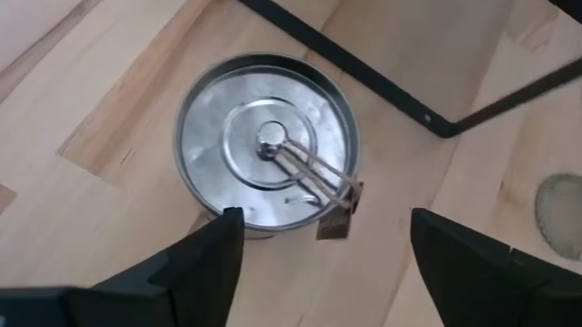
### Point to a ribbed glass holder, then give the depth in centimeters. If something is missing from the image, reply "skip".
skip

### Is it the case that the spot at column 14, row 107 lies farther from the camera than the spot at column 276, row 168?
yes

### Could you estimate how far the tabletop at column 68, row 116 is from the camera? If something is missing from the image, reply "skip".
Roughly 20.6 cm from the viewpoint.

